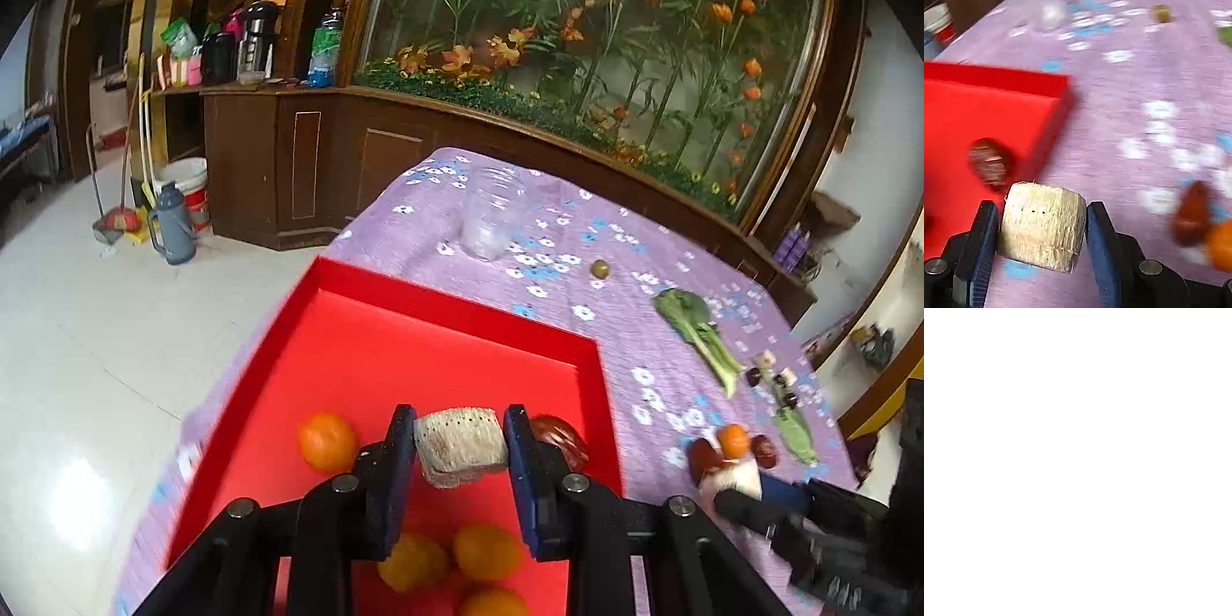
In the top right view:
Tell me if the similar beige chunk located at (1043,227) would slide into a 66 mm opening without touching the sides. Yes
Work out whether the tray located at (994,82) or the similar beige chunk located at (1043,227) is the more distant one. The tray
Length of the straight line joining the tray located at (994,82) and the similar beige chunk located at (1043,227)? 23.3 cm
